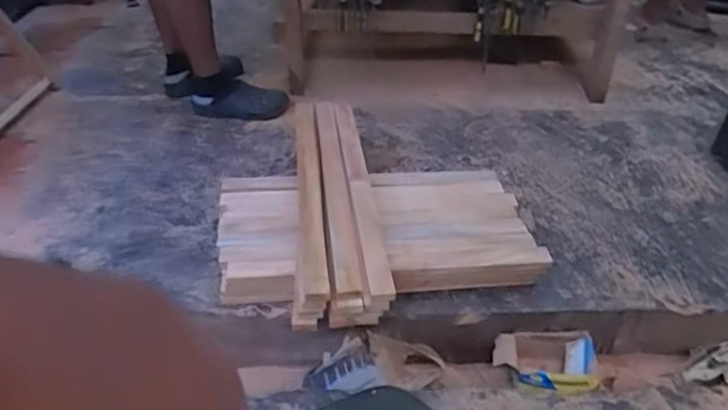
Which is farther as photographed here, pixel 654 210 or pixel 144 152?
pixel 144 152

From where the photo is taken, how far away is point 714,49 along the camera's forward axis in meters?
2.321

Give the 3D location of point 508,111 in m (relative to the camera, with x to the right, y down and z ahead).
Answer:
(0.428, -0.277, 1.721)

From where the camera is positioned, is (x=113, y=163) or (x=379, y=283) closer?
(x=379, y=283)

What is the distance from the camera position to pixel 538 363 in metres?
1.137

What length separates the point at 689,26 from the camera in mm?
2514

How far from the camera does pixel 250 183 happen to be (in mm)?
1286

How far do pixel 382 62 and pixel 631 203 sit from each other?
874mm

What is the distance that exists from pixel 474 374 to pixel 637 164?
79.4 centimetres

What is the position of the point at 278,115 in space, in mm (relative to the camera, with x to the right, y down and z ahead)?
(-249, -260, 1680)

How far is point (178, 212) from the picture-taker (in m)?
1.347

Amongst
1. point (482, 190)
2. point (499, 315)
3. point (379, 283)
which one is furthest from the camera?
point (482, 190)

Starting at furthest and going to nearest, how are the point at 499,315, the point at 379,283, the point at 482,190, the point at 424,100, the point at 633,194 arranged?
1. the point at 424,100
2. the point at 633,194
3. the point at 482,190
4. the point at 499,315
5. the point at 379,283

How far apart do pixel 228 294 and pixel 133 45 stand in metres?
1.449

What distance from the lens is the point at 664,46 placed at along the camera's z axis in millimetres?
2267

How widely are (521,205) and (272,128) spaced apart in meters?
0.708

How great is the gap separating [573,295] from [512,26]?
91.0 cm

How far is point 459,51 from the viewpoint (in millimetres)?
1842

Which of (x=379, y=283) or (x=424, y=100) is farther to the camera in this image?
(x=424, y=100)

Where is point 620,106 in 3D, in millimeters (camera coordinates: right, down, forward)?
(800, -308, 1806)

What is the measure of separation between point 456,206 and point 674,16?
192.0 cm

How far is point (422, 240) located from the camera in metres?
1.155

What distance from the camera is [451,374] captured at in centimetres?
111.8
